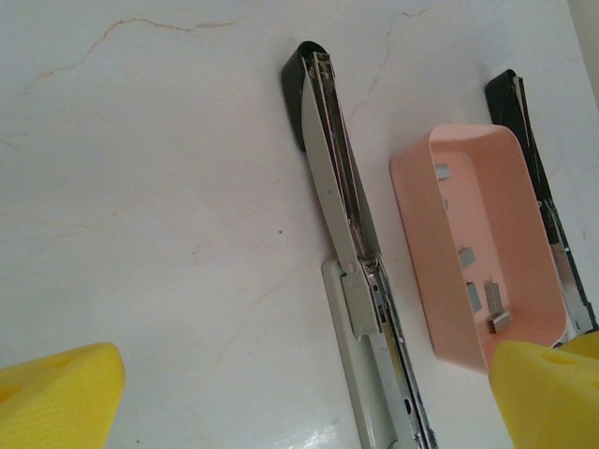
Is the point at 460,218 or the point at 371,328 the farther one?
the point at 460,218

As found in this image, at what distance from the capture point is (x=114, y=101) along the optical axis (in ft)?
0.603

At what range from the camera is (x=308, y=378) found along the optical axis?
0.212 metres

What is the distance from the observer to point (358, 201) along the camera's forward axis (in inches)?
8.86

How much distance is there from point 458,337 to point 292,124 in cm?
18.1

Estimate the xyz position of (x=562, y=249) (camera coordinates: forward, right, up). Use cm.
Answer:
(35.7, 25.7, -2.5)

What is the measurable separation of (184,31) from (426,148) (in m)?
0.168

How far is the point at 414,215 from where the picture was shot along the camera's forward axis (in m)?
0.267

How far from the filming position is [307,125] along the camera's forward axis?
0.231 m

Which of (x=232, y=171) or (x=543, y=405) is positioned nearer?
(x=543, y=405)

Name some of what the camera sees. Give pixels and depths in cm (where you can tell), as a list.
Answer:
- staples [473, 295]
- stapler [333, 178]: 21.8 cm
- shallow pink tray [440, 261]: 25.1 cm

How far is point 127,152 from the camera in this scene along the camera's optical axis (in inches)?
7.19

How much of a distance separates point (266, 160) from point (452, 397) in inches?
8.78

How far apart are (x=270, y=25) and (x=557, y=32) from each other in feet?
1.748

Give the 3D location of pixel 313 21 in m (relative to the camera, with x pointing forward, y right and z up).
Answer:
(0.272, 0.010, 0.150)

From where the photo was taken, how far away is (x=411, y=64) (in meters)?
0.329

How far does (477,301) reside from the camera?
0.307 meters

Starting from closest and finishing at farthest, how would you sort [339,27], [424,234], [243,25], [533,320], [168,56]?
1. [168,56]
2. [243,25]
3. [424,234]
4. [339,27]
5. [533,320]
